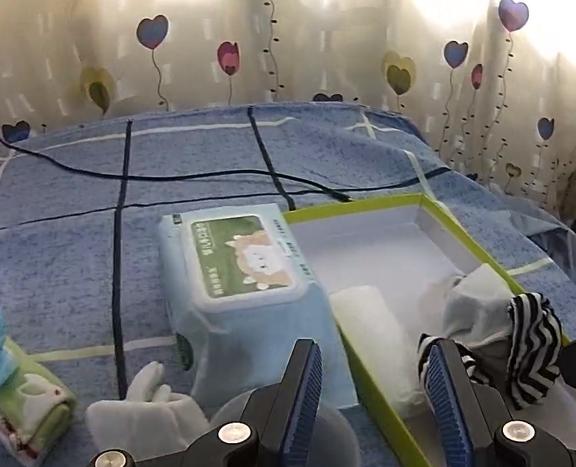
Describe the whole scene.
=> A blue fabric surface crossed by dark and pale lines holds a light blue package with an animal picture on its label, along with some white and green cloth items. To the right is an open white box with a yellow-green rim, containing white and black-and-white striped fabric. Dark gripper fingers reach in from the bottom, and a pale curtain with heart-shaped balloons hangs behind.
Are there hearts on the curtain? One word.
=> Yes
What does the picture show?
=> A gripper is held over a blue surface with a pale blue package, some cloth items and an open white box with a yellow-green rim.
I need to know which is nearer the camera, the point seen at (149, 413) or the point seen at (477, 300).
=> The point seen at (149, 413)
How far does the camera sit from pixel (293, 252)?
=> Roughly 26.9 cm
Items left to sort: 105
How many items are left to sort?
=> There are 105 items left to sort.
